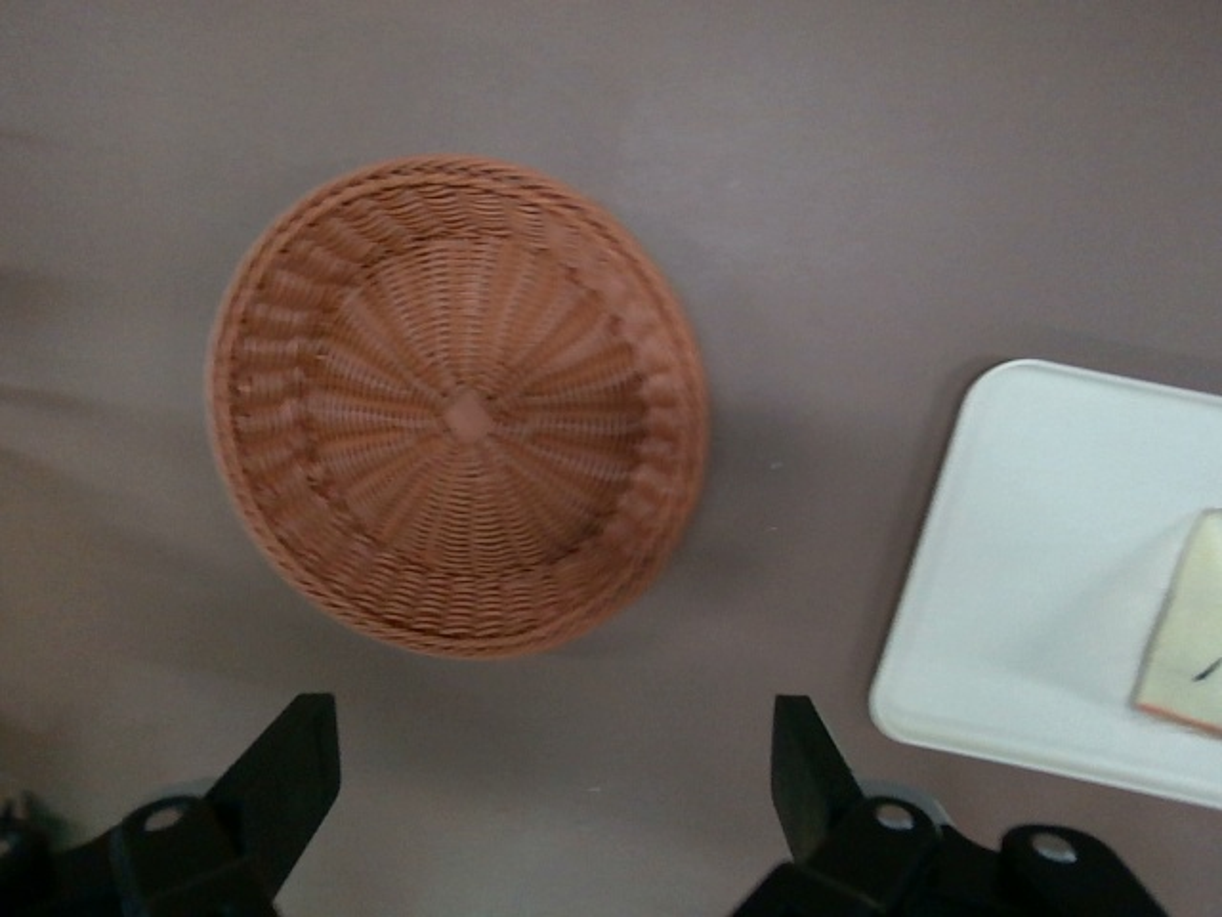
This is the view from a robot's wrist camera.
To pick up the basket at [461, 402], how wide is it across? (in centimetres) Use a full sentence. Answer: The estimated width of the basket at [461, 402] is 29.0 centimetres.
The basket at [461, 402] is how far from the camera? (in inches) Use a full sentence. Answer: The z-distance from the camera to the basket at [461, 402] is 18.3 inches.
